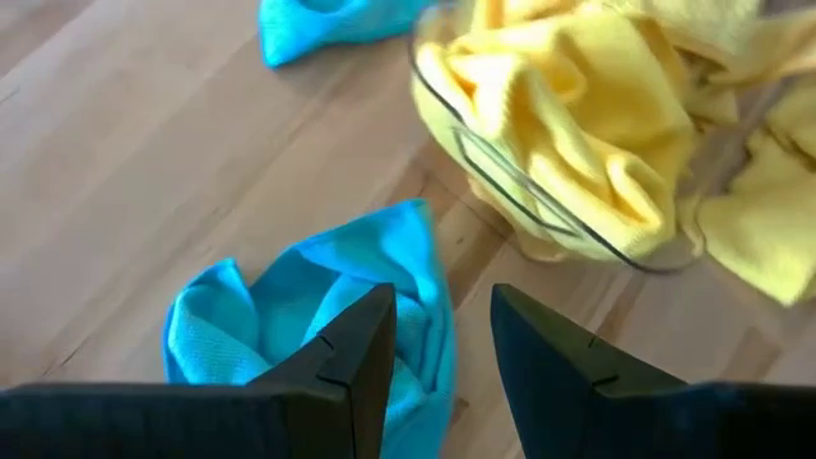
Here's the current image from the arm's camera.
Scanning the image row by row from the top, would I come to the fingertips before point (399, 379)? Yes
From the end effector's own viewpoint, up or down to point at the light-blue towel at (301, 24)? Up
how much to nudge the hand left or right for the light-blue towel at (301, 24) Left: 8.0cm
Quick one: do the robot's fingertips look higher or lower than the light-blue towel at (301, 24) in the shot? Lower
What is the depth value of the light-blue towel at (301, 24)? 26.0cm
